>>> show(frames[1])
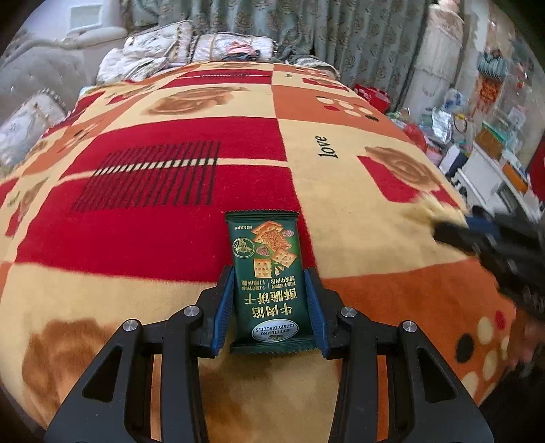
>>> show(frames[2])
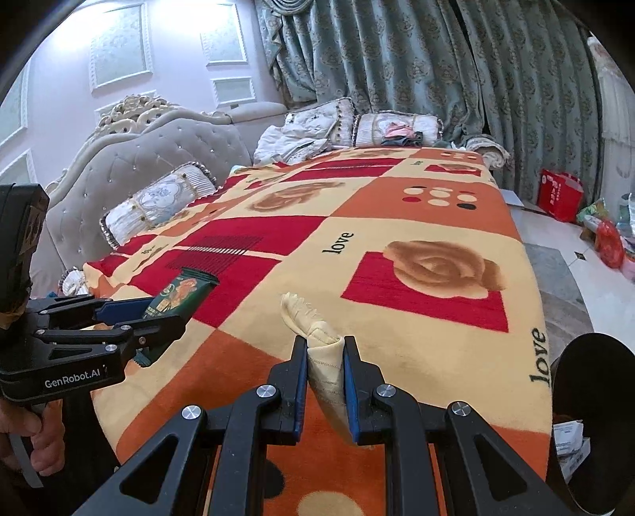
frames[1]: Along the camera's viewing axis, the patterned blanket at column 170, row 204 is 6.4 inches out.
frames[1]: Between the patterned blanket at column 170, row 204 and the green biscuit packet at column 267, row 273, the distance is 4.1 inches.
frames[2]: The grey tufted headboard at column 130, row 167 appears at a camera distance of 35.6 inches.
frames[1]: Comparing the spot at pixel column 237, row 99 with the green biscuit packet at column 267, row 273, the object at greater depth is the spot at pixel column 237, row 99.
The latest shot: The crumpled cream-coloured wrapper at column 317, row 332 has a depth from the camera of 4.6 inches.
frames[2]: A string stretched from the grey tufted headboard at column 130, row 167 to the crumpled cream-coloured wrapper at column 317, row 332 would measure 56.0 inches.
